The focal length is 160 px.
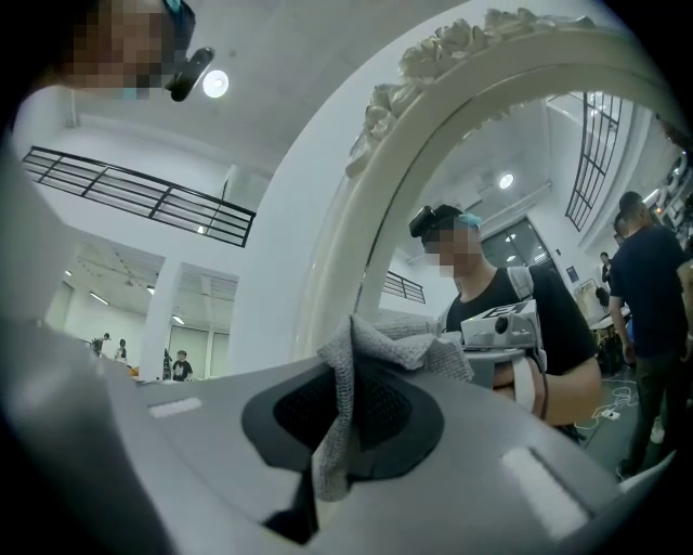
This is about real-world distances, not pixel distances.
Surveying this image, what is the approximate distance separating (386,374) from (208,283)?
9.669 feet

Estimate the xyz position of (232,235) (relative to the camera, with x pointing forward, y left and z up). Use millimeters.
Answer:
(2221, 1800, 610)

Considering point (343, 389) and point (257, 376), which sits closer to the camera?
point (257, 376)

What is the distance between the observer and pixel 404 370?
0.08 meters

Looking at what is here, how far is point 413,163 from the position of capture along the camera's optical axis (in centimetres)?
12.0

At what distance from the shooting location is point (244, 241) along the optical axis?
2.31 m

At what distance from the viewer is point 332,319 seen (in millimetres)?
123

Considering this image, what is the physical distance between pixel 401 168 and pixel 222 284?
2.80 meters

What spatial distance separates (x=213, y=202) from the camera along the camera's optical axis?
84.06 inches

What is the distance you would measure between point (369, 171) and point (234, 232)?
288.6cm

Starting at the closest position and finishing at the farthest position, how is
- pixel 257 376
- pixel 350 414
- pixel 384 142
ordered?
pixel 257 376 → pixel 350 414 → pixel 384 142

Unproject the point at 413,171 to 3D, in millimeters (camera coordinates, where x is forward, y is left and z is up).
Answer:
(124, -57, 90)

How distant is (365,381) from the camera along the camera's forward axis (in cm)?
8.5

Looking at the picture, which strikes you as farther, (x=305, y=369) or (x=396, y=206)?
(x=396, y=206)

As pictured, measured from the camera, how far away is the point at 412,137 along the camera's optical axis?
4.19 inches

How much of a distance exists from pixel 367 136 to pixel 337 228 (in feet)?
0.30

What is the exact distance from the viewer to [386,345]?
8.8cm

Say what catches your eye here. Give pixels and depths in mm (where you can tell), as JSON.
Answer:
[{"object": "mirror", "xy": [520, 216]}, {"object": "cloth", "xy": [391, 348], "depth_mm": 85}]
